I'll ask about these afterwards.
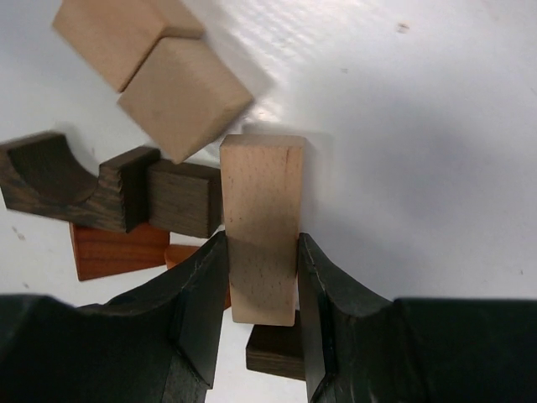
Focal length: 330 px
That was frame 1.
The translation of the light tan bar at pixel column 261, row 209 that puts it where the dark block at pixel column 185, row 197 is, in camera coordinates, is 1.3 inches left, 0.2 inches up and 0.4 inches forward.
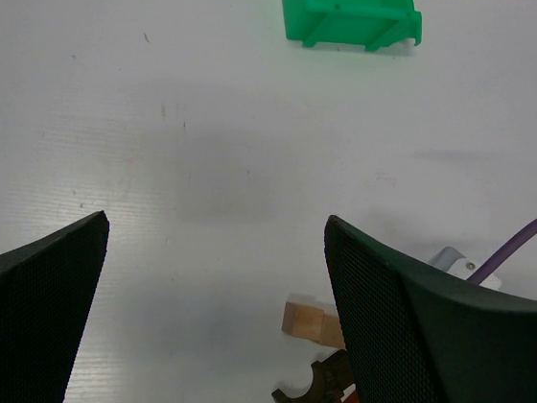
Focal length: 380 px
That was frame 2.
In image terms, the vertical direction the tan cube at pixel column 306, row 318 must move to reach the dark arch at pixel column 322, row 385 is down.
